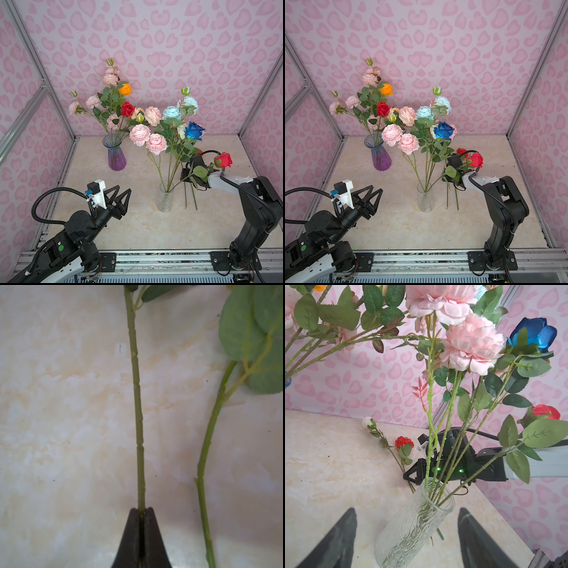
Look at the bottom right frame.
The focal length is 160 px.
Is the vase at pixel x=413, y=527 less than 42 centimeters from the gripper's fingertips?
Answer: yes
